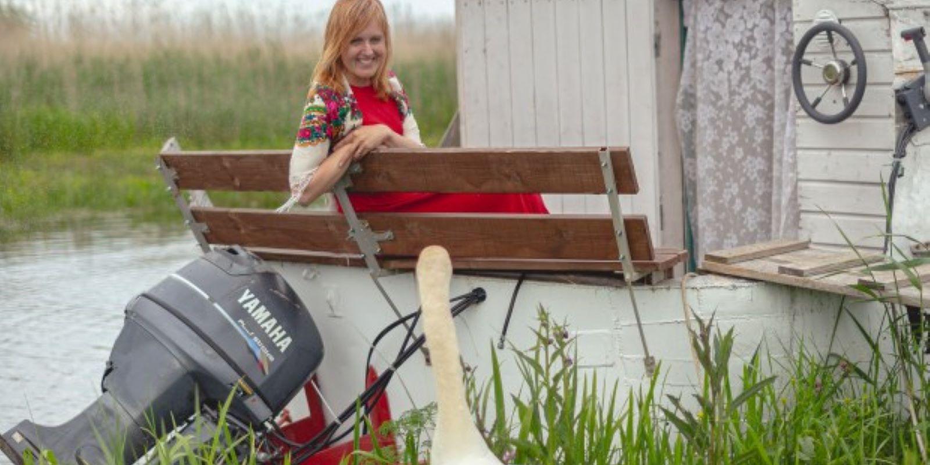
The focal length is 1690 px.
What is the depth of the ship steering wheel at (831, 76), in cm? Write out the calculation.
Edges: (829, 20), (829, 124)
Real span ~ 32.2 cm
Span in the image = 124 - 20 = 104 px
Depth = focal length * real span / span in the image = 1690 * 32.2 / 104 = 523.3 cm
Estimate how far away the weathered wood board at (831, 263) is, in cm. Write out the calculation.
Edges: (778, 272), (881, 255)
Real span ~ 28.5 cm
Span in the image = sqrt((881 - 778)**2 + (272 - 255)**2) = 104 px
Depth = focal length * real span / span in the image = 1690 * 28.5 / 104 = 463.1 cm
